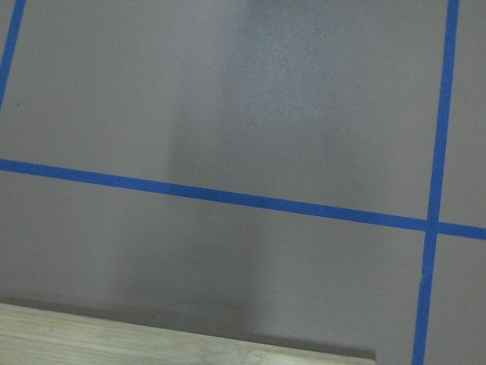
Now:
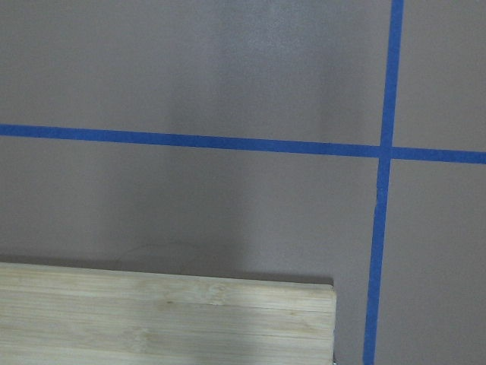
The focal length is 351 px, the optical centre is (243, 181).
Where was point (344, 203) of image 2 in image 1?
[389, 274]
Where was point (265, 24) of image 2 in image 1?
[321, 95]
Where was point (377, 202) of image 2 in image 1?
[423, 276]
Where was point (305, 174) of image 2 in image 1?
[352, 242]
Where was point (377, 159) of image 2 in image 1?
[423, 232]
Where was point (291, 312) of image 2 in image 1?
out of view
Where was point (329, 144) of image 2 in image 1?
[377, 213]
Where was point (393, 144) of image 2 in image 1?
[440, 220]
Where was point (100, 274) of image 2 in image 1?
[136, 330]
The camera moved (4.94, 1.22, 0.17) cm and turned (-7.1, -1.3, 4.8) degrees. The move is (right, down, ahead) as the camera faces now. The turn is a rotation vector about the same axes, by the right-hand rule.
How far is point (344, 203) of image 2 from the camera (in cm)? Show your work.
In image 1: (389, 274)
Lens distortion: small
With the camera's turn undone = (389, 274) rotated by (7.1, 1.3, -4.8) degrees = (400, 217)
Shift in x = 400 - 344 = 56 px
Pixels from centre = 400 - 243 = 157 px
Depth = (focal length × move right - pixels from centre × move ahead) / shift = (351 × 4.94 - 157 × 0.17) / 56 = (1733.94 - 26.69) / 56 = 1707.25 / 56 = 30.5 cm
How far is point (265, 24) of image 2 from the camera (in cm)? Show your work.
In image 1: (321, 95)
Lens distortion: small
With the camera's turn undone = (321, 95) rotated by (7.1, 1.3, -4.8) degrees = (323, 40)
Shift in x = 323 - 265 = 58 px
Pixels from centre = 323 - 243 = 80 px
Depth = (focal length × move right - pixels from centre × move ahead) / shift = (351 × 4.94 - 80 × 0.17) / 58 = (1733.94 - 13.6) / 58 = 1720.34 / 58 = 29.7 cm
